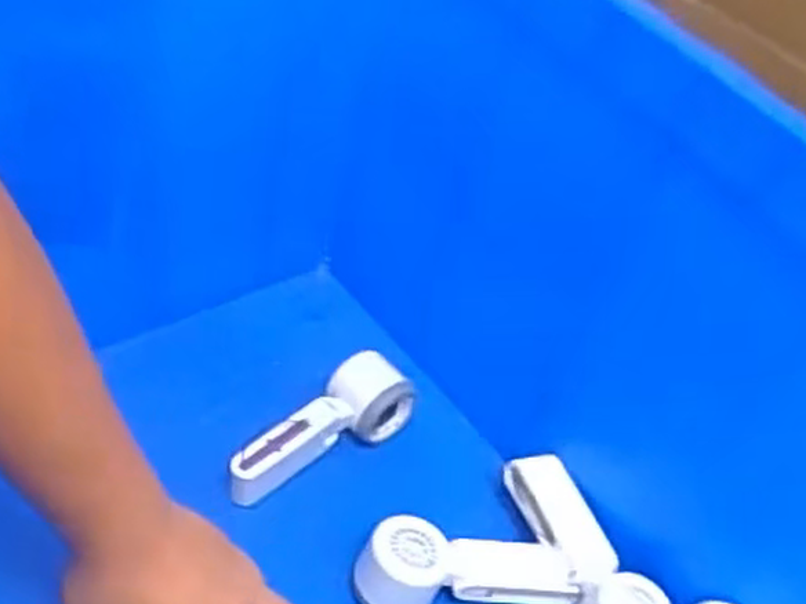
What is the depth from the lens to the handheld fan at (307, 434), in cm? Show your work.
Edge pixels: (241, 507), (401, 371)
Actual span parallel to the image plane ≈ 16.1 cm
Span in pixels = √((401 - 241)² + (507 - 371)²) = 210 px
Focal length ≈ 1020 px
Depth = focal length · actual span / span in pixels = 1020 · 16.1 / 210 = 78.2 cm
